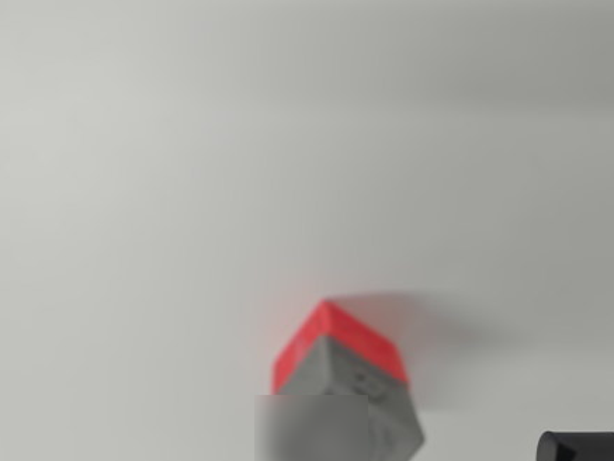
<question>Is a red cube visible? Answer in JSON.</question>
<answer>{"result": true}</answer>
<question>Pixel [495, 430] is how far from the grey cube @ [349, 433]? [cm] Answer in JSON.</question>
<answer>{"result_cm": 15.6}</answer>
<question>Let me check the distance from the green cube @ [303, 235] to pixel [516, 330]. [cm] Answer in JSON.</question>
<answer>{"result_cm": null}</answer>
